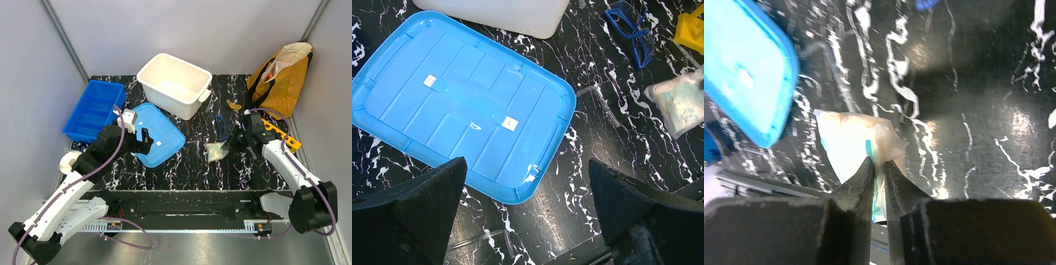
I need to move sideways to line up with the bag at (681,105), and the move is 0.235 m to the right.
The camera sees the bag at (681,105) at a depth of 0.326 m.
